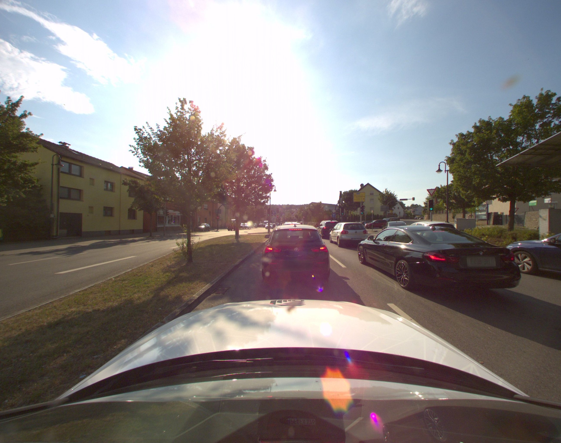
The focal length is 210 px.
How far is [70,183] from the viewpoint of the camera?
1860 centimetres

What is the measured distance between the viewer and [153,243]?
1616 cm

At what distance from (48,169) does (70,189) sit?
1.97m

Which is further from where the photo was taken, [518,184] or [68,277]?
[518,184]

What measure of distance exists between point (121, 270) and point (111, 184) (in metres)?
23.2

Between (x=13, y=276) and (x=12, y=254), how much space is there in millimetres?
7542

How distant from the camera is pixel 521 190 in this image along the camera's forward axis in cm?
1230

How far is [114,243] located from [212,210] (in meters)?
36.9

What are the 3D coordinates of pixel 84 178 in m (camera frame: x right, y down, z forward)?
(-18.91, -3.87, 19.81)

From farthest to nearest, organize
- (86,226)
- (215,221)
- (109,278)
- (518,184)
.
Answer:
(215,221), (86,226), (518,184), (109,278)

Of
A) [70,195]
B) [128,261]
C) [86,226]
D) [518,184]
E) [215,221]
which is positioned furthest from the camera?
[215,221]

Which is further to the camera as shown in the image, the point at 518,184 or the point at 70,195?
the point at 70,195

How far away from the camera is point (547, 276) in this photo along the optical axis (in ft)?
17.7

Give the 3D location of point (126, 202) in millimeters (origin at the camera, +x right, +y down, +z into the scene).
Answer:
(-18920, -2090, 25082)

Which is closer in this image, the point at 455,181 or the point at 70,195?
the point at 455,181

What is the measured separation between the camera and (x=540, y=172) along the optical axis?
455 inches

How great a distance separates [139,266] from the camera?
22.3 ft

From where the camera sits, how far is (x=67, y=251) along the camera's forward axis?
12.1m

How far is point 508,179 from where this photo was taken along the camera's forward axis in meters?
13.7

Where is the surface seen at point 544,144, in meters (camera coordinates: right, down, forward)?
(10.83, -3.10, 8.73)

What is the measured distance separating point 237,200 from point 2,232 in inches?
628

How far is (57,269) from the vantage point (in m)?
7.03

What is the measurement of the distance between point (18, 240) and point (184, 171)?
65.8 ft
